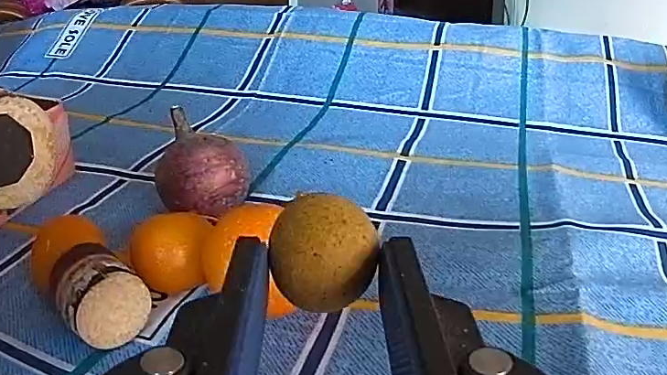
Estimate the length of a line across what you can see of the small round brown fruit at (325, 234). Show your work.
Physical size ≈ 2.6 cm
Edge pixels: (313, 310), (332, 194)
Size in pixels = √((332 - 313)² + (310 - 194)²) = 118 px
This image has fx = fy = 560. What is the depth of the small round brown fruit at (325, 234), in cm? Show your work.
Distance = focal length · physical size / size in pixels = 560 · 2.6 / 118 = 12.3 cm
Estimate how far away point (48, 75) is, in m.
0.538
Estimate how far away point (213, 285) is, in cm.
21.3
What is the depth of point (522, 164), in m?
0.349
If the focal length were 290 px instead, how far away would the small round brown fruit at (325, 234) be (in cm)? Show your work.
Distance = focal length · physical size / size in pixels = 290 · 2.6 / 118 = 6.4 cm
